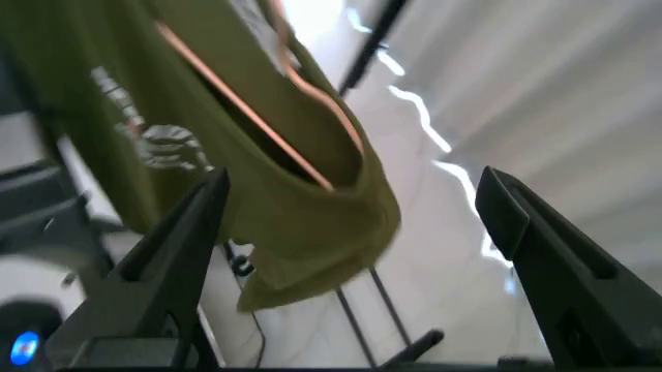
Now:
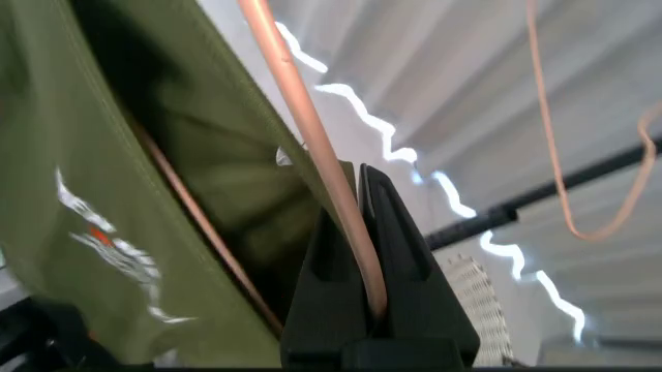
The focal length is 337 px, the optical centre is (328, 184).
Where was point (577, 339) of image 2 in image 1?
out of view
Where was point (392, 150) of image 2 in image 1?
[492, 247]
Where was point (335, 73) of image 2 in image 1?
[457, 155]
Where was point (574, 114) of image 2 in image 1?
out of view
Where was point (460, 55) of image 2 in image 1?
[608, 178]
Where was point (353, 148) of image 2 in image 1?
[453, 231]
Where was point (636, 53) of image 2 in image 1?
out of view
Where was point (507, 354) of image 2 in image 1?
out of view
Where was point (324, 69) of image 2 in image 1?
[447, 148]
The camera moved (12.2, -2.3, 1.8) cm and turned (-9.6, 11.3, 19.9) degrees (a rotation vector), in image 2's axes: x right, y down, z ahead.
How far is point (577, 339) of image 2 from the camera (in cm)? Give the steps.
In image 1: out of view, so can't triangulate
Depth ≈ 141.5 cm
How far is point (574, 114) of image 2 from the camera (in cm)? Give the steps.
In image 1: out of view, so can't triangulate
Depth ≈ 96.9 cm
